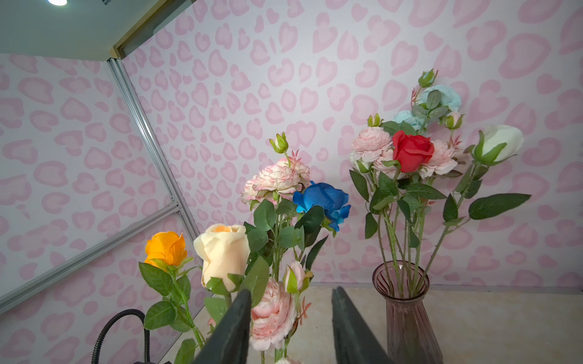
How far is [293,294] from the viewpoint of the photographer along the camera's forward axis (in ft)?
0.757

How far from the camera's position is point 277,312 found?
0.700 ft

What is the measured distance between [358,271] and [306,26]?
705 mm

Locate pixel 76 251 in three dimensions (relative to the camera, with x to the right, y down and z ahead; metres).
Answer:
(-0.630, 0.189, 0.600)

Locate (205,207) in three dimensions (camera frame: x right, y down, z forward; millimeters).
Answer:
(-360, 98, 867)

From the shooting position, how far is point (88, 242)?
2.056ft

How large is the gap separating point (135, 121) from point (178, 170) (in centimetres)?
23.1

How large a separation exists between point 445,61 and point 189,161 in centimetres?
84.4

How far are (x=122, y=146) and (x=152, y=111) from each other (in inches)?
6.41

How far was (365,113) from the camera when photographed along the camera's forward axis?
0.536m

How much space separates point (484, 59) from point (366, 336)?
588mm

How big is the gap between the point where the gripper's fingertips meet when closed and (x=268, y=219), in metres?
0.194

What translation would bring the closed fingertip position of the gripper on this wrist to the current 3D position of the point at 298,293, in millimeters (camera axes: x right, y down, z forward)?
(11, 62, 126)

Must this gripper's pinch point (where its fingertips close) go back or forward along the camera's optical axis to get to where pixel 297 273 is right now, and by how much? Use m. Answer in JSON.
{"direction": "forward", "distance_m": 0.120}

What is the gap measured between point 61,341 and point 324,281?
0.776 m

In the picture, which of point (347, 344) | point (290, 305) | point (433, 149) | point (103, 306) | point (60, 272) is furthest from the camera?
point (103, 306)

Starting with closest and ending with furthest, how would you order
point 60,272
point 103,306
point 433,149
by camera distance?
point 433,149 < point 60,272 < point 103,306

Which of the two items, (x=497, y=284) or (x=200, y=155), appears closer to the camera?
(x=497, y=284)

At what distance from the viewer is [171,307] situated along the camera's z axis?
0.957 feet

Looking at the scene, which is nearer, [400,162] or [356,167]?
[400,162]

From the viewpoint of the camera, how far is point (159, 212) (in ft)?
2.608

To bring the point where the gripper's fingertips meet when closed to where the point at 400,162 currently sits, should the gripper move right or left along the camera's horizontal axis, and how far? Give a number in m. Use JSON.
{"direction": "right", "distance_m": 0.175}

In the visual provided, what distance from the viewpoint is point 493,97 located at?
0.431m

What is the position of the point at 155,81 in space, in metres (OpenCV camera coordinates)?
(-0.493, -0.350, 0.745)

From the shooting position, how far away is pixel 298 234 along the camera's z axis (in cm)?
25.5

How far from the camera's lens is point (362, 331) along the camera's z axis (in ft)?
0.215
